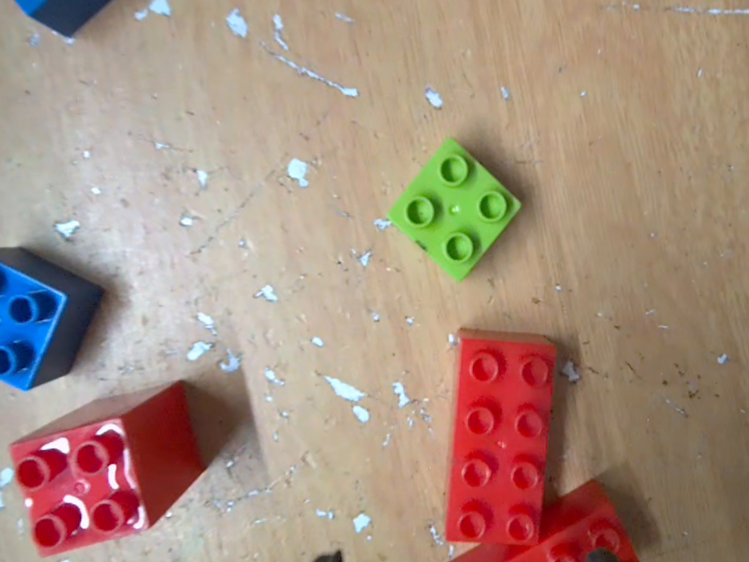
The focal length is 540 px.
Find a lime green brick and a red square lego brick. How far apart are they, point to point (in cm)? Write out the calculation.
Lime green brick: at (453, 209), depth ≈ 17.0 cm
Red square lego brick: at (110, 464), depth ≈ 14.9 cm
Gap in the image plane ≈ 11.7 cm
Depth gap = 17.0 − 14.9 = 2.1 cm
Total distance = √(gap in the image plane² + depth gap²) = √(11.7² + 2.1²) = 11.9 cm
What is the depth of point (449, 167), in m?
0.168
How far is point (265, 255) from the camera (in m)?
0.185
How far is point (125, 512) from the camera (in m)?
0.149
